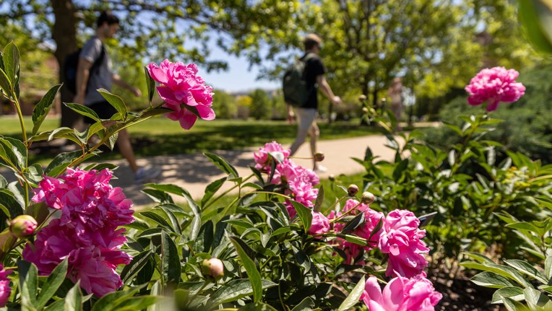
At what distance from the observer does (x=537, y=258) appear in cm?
205

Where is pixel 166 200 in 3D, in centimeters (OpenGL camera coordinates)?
(-41, -17, -132)

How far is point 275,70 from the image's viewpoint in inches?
658

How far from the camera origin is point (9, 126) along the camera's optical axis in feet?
53.4

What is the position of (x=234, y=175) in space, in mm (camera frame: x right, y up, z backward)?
(-151, -72, -1250)

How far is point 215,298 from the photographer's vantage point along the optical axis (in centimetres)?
79

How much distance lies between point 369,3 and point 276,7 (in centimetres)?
1155

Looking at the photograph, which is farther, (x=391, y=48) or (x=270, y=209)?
(x=391, y=48)

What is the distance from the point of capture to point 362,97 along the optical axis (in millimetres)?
1840

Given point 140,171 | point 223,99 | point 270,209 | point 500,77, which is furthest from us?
point 223,99

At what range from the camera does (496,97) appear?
6.35 feet

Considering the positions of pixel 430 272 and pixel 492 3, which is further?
pixel 492 3

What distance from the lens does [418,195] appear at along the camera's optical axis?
2.04 meters

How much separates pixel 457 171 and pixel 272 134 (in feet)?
31.0

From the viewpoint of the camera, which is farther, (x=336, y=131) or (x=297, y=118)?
(x=336, y=131)

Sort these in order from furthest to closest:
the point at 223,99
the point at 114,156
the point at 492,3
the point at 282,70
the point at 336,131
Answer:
the point at 223,99 → the point at 492,3 → the point at 282,70 → the point at 336,131 → the point at 114,156

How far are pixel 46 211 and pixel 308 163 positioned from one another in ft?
16.0

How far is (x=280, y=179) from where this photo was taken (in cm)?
139

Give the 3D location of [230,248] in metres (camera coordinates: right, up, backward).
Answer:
(-0.15, -0.30, -1.12)

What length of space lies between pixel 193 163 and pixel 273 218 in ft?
16.4

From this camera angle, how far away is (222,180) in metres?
1.26

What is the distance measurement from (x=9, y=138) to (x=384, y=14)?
20282 millimetres

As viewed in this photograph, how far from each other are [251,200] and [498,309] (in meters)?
1.58
